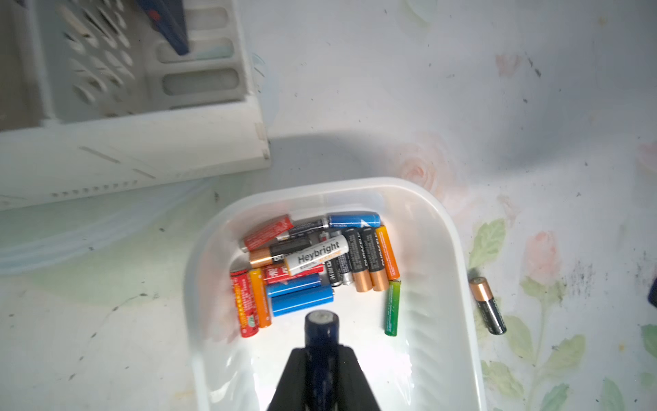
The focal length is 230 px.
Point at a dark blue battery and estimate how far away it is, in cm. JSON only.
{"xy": [354, 220], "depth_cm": 18.5}
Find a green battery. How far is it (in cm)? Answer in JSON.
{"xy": [395, 284], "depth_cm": 19.1}
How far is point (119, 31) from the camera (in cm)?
15.5
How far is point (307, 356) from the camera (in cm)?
8.3
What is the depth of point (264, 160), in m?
0.174
